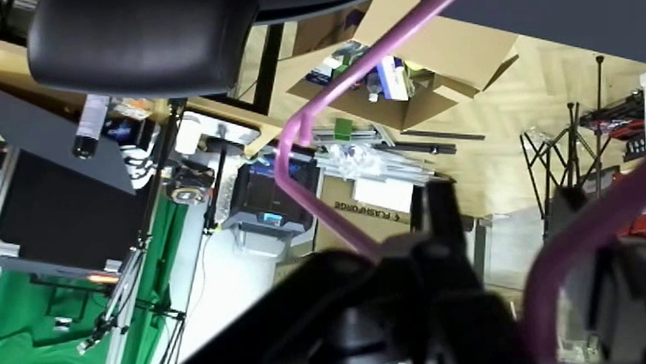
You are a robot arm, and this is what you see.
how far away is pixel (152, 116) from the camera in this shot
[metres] ~1.86 metres
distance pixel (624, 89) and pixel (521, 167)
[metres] ~1.22 metres
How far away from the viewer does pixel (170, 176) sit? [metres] ~2.05 metres
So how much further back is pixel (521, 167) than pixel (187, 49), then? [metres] ~3.31 metres
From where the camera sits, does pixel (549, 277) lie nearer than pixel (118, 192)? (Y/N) Y
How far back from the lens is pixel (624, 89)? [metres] ~2.90 metres
